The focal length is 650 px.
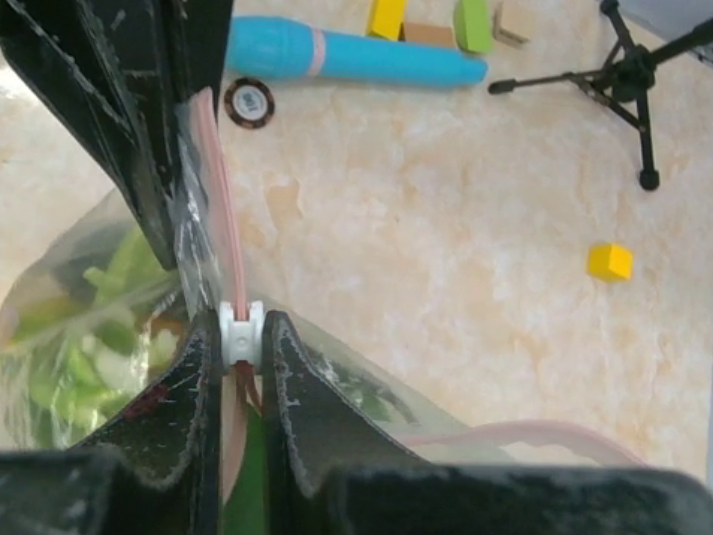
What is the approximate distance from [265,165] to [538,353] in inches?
11.08

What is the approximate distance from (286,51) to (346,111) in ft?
0.261

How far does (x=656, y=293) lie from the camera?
0.651 meters

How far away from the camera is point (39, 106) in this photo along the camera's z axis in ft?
1.314

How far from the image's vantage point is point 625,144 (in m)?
0.662

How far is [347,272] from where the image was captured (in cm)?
49.5

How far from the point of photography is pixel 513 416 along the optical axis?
1.803ft

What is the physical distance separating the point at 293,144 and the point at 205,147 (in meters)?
0.349

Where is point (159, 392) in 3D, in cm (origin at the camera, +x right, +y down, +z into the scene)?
(-2.9, 1.9, 9.4)

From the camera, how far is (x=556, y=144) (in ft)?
2.030

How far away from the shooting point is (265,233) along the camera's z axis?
1.531 feet

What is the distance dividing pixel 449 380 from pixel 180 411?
17.84 inches

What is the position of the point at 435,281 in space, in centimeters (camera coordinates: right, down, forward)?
(6.1, 1.1, 53.2)

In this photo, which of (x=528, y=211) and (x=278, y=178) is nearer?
(x=278, y=178)

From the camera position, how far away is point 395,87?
1.776 feet

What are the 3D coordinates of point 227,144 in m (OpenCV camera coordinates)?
(-0.095, -0.090, 0.462)

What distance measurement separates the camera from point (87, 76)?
14.4 centimetres

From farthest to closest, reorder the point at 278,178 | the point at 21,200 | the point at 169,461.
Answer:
the point at 278,178
the point at 21,200
the point at 169,461

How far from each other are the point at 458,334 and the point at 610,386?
0.165 metres

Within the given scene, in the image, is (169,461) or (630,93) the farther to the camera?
(630,93)

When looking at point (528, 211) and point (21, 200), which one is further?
point (528, 211)

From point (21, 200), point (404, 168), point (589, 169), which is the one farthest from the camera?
point (589, 169)

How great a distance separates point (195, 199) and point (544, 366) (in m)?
0.475
